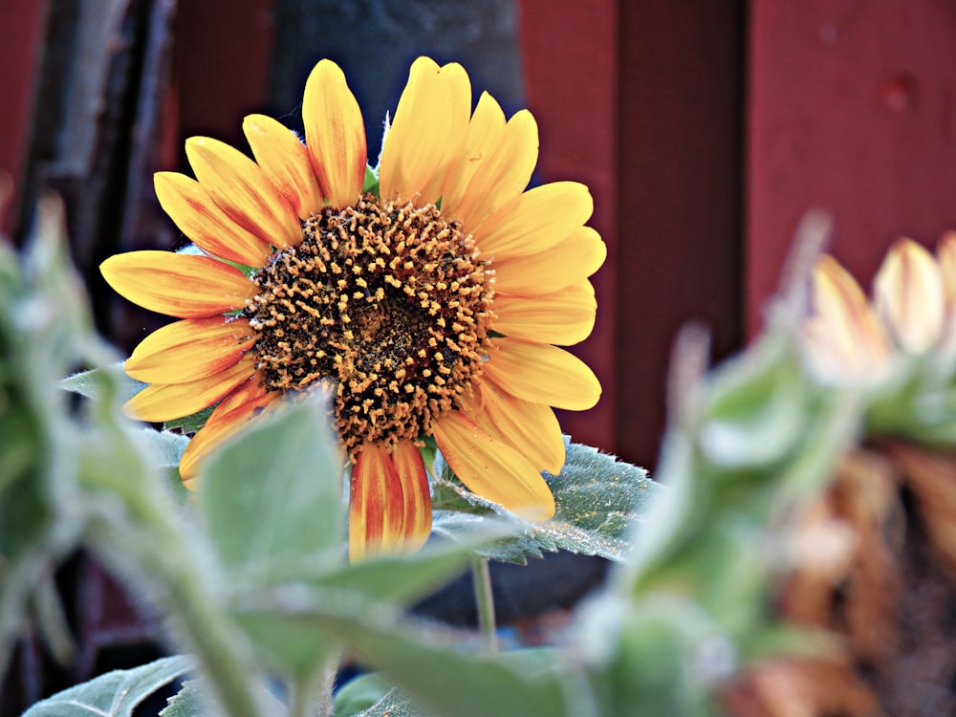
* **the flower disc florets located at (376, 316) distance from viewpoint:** 44 centimetres
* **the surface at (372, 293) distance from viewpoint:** 44 centimetres
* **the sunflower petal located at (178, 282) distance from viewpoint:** 41 centimetres
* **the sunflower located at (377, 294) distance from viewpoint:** 44 centimetres
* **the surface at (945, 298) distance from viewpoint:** 25 centimetres
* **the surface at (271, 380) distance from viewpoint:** 42 centimetres
